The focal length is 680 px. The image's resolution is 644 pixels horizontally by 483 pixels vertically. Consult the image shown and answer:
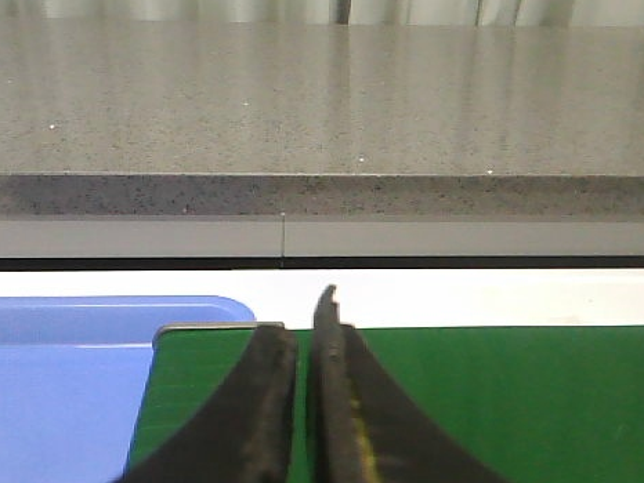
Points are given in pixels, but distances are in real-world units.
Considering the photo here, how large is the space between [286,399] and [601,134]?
65.7 centimetres

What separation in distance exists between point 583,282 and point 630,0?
0.704 m

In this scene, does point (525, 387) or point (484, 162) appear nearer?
point (525, 387)

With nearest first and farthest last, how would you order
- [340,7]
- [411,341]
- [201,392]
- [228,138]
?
1. [201,392]
2. [411,341]
3. [228,138]
4. [340,7]

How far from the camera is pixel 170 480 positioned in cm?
6.5

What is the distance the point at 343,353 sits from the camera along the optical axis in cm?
9.5

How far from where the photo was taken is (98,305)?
503mm

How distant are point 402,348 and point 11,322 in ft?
0.952

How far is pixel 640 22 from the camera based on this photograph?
1108mm

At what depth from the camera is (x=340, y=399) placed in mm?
84

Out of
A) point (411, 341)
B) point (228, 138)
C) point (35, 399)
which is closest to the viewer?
point (411, 341)

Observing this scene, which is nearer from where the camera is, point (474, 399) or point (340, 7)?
point (474, 399)

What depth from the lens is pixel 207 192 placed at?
22.49 inches

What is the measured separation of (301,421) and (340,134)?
52.1cm

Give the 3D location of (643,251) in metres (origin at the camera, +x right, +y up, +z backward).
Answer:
(0.293, -0.009, -0.631)

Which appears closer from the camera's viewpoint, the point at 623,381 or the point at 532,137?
the point at 623,381

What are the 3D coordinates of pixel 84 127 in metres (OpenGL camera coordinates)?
(-0.229, 0.110, -0.647)

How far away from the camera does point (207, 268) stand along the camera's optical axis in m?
0.613

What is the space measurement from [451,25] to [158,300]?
788 mm

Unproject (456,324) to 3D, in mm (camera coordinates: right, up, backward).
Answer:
(108, -67, -553)

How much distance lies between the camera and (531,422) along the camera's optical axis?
0.361 metres

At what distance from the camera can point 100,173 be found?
1.826 feet
